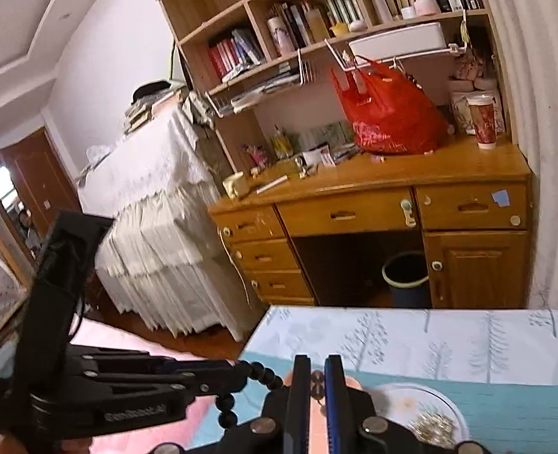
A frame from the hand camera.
Tell me the distance from the camera to point [370, 389]. Answer in centimeters. A rough figure will do. Return JSON.
Answer:
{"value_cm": 40}
Point [177, 39] or point [106, 186]: which one is nearer the camera? Return JSON.
Answer:
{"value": "point [177, 39]"}
Can you tell me which is farther away, point [340, 321] or point [496, 148]? Return JSON.
Answer:
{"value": "point [496, 148]"}
Estimate, in the real 3D scene, the distance from point [106, 186] to point [77, 430]. Answer in centimeters. A rough figure will do. Return JSON.
Answer:
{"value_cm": 206}
